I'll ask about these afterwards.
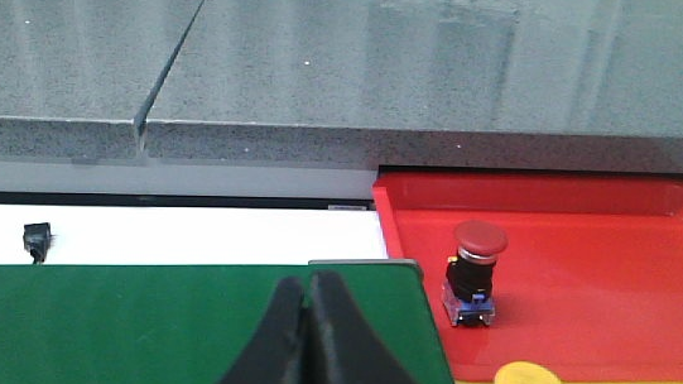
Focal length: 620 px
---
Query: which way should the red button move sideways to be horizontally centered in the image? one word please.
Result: Left.
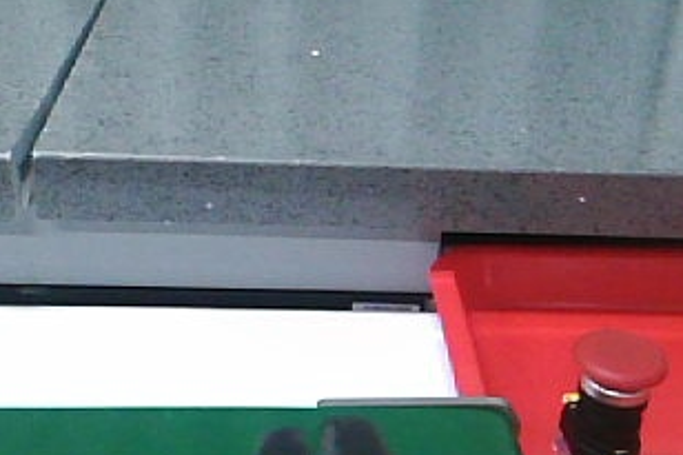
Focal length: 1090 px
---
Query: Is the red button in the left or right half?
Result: Right.
